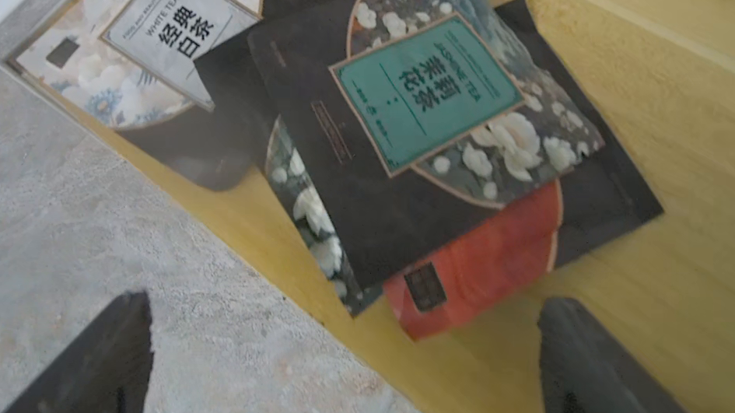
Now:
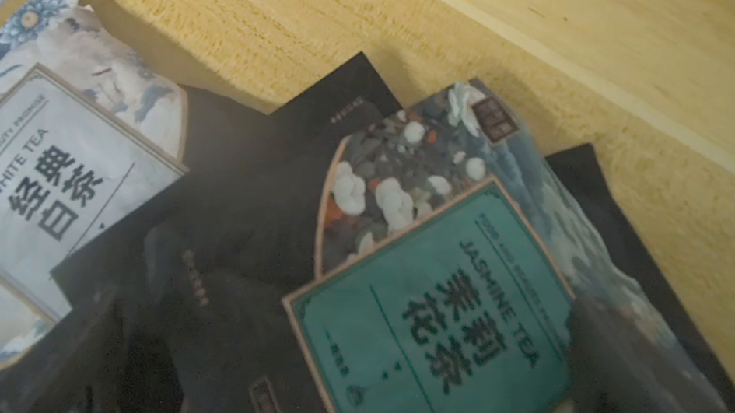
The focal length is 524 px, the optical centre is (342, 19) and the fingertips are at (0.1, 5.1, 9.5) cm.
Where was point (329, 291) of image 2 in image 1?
[355, 64]
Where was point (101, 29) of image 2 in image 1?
out of view
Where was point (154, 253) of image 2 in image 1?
[253, 42]
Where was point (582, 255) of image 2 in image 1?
[511, 51]
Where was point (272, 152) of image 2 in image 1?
out of view
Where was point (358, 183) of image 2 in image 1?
[372, 14]
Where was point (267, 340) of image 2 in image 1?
[320, 84]
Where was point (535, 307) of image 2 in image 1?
[479, 74]
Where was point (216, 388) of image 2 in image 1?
[293, 103]
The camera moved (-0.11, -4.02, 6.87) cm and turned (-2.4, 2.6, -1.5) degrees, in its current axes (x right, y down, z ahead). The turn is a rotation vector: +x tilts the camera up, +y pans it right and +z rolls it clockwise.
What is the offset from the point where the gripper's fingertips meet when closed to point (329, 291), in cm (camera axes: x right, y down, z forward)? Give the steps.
In image 1: (355, 64)
Lens distortion: small
Without the rotation = (355, 64) rotated by (2.4, -2.6, 1.5) degrees = (330, 42)
Parallax in y = 42 - 291 = -249 px
Pixels from centre = 42 - 19 = 23 px
Depth = (focal length · move down - pixels from centre · move ahead) / parallax = (524 · (-4.02) - 23 · 6.87) / (-249) = (-2106.48 - 158.01) / (-249) = -2264.49 / (-249) = 9.1 cm
Right of the camera ≈ -0.2 cm
Down from the camera ≈ 4.4 cm
From the fingertips = (right, down, depth) - fingertips = (-0.2, 4.4, 9.1) - (0.1, 5.1, 9.5) = (-0.3, -0.7, -0.4) cm
Would the fingertips close on that exact spot? yes
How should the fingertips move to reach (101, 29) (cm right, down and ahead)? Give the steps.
In image 1: out of view, so can't triangulate
Depth by eye ≈ 13.6 cm
Right of the camera = (x - centre x) · depth / focal length = (101 - 342) · 13.6 / 524 = -6.3 cm
Down from the camera = (y - centre y) · depth / focal length = (29 - 19) · 13.6 / 524 = 0.3 cm
From the fingertips = (right, down, depth) - fingertips = (-6.3, 0.3, 13.6) - (0.1, 5.1, 9.5) = (-6.4, -4.8, 4.1) cm
Would the fingertips close on that exact spot? no
